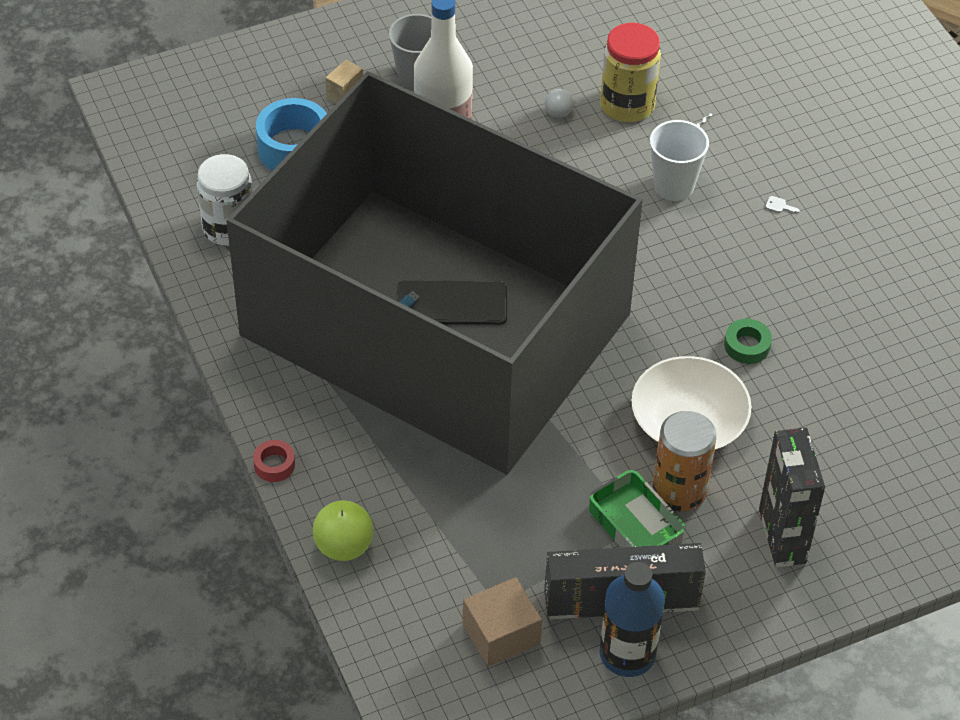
So how far away from us is the ball @ x=559, y=103 in this picture? (Unit: m)
2.99 meters

what's the real distance the ball @ x=559, y=103 to the box @ x=598, y=568
(Unit: m)
0.79 meters

How far does the camera sit from pixel x=523, y=590? (Unit: m)
2.49 meters

Estimate how far from the lens the box @ x=598, y=568 is. (Unit: m)
2.47 meters

